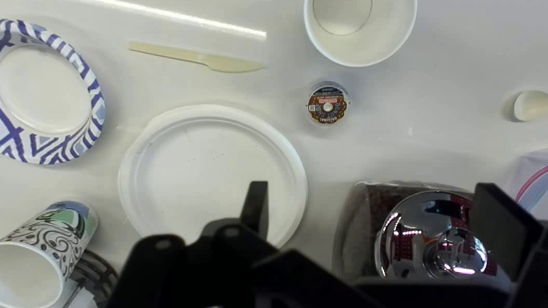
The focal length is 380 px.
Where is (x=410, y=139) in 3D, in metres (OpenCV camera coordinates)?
(0.164, -0.018, 0.450)

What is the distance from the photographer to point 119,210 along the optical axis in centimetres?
50.0

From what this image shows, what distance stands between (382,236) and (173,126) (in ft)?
0.842

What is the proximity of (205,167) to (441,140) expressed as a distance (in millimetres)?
289

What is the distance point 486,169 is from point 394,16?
0.251 metres

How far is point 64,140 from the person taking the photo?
44.2 centimetres

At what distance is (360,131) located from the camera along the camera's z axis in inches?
17.65

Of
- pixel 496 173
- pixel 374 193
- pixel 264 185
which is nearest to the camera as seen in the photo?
pixel 264 185

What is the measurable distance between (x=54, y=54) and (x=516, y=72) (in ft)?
1.652

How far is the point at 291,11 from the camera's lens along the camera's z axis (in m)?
0.400

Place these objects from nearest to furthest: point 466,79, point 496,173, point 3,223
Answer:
1. point 466,79
2. point 496,173
3. point 3,223

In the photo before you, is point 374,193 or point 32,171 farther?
point 32,171

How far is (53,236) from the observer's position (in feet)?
1.377

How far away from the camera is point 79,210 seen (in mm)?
478

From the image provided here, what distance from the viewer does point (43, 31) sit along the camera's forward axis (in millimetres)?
378

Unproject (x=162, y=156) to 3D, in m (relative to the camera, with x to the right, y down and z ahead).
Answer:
(-0.133, 0.003, 0.464)

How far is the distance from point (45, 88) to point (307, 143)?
0.297 m

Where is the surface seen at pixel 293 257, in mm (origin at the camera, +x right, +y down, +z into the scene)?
(5, 26, 95)

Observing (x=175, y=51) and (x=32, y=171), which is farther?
(x=32, y=171)

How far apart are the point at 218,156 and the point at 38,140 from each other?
0.198 m

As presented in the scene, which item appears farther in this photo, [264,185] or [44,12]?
[44,12]

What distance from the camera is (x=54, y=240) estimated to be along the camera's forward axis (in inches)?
16.44

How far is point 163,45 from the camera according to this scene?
1.372 ft
